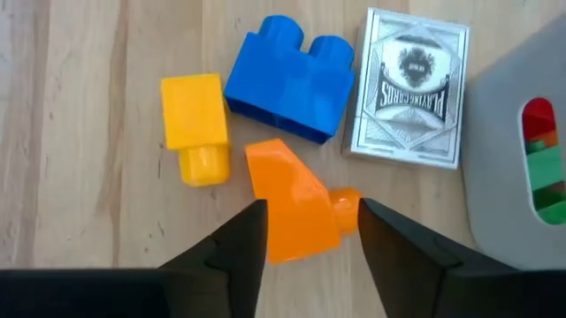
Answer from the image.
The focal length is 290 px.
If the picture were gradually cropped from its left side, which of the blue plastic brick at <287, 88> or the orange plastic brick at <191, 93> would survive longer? the blue plastic brick
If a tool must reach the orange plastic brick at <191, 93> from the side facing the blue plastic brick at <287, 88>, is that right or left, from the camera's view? right
